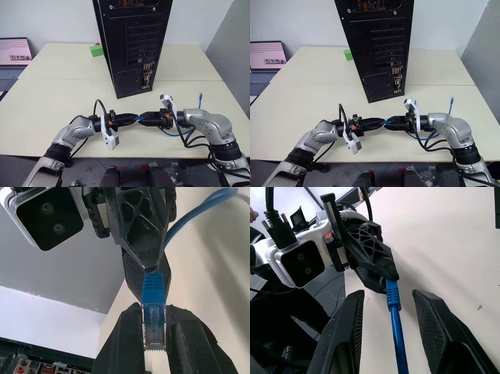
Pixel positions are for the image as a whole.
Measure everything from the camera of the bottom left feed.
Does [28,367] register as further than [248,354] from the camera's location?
Yes

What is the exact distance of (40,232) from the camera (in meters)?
0.16

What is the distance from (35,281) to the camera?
0.83 m

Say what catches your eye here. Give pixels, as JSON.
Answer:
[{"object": "blue ethernet cable", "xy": [154, 304]}]

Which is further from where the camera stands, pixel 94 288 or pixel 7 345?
pixel 94 288

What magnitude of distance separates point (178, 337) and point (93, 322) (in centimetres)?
79.9

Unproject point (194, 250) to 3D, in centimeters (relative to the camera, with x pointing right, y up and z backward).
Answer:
(8.9, 3.9, -28.1)

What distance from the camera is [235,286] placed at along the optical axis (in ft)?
0.62

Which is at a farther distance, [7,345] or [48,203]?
[7,345]

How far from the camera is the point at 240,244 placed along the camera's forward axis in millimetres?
199

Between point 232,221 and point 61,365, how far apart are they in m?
0.25

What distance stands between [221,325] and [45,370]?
198 mm

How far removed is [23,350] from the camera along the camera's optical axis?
0.27 metres

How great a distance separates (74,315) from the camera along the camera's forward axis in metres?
0.85

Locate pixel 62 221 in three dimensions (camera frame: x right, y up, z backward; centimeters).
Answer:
(-4.5, 4.3, -16.3)

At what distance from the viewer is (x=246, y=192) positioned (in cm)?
21.1

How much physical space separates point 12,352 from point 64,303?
63.3 cm

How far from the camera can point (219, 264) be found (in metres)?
0.22
